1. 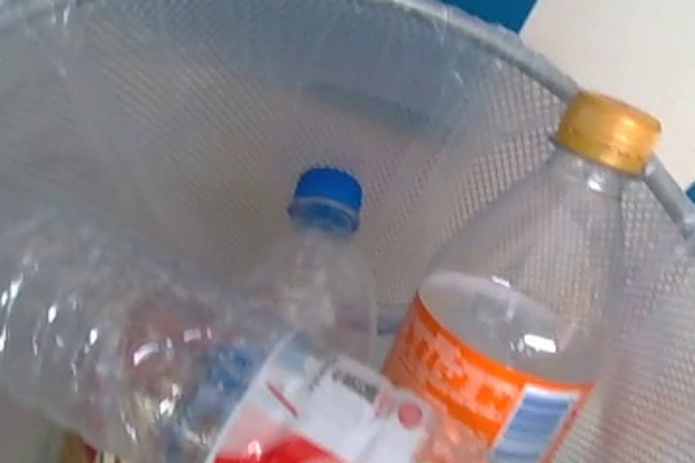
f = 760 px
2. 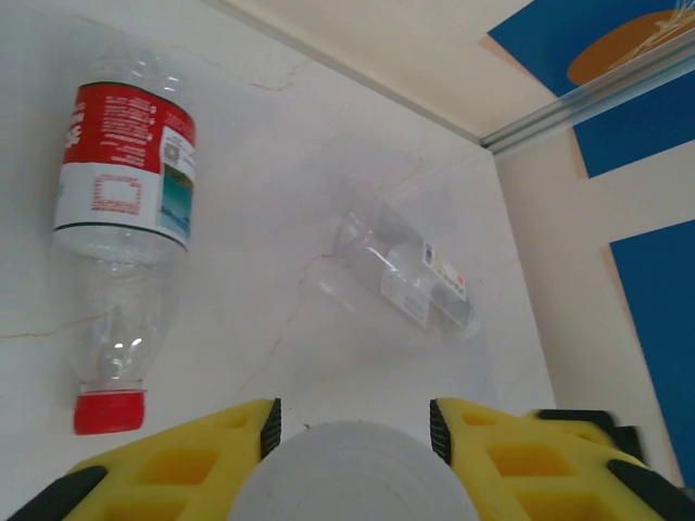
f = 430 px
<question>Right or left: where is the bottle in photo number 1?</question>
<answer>right</answer>
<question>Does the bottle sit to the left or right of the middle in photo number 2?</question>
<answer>left</answer>
